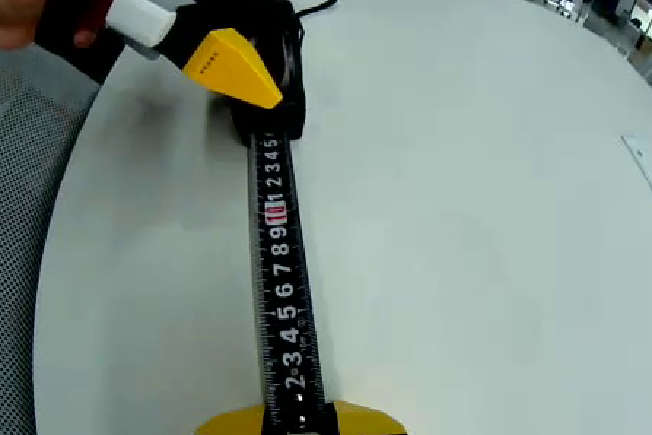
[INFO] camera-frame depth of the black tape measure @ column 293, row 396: 0.11m.
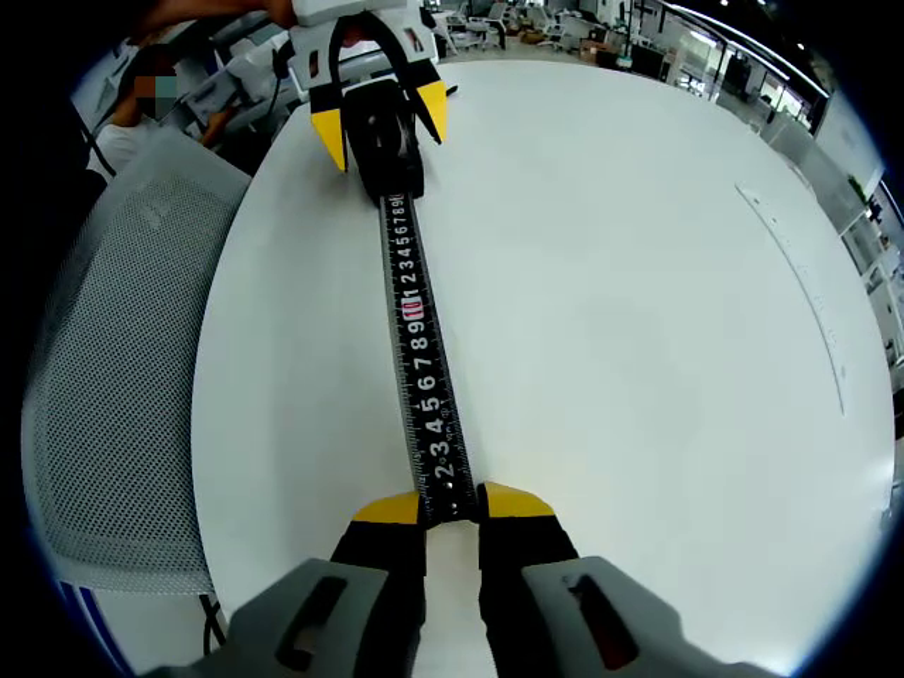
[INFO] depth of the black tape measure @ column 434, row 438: 0.12m.
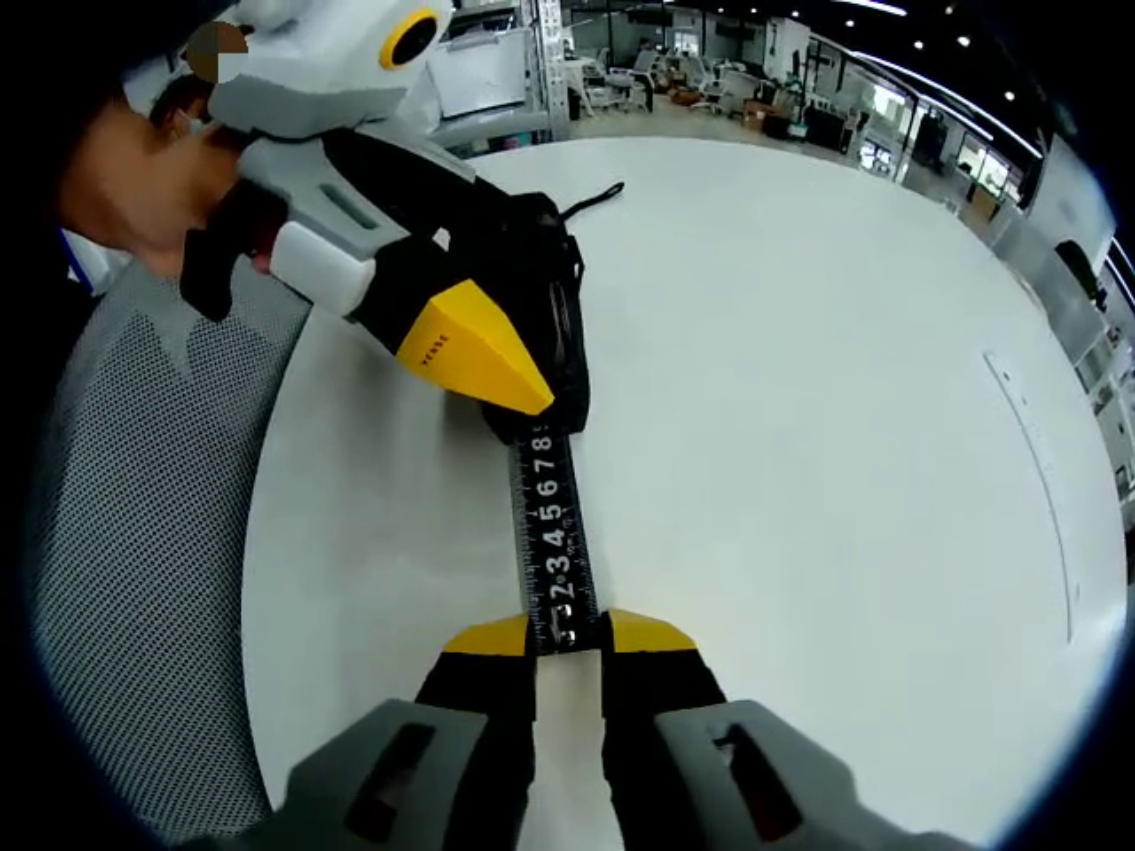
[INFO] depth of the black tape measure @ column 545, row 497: 0.13m.
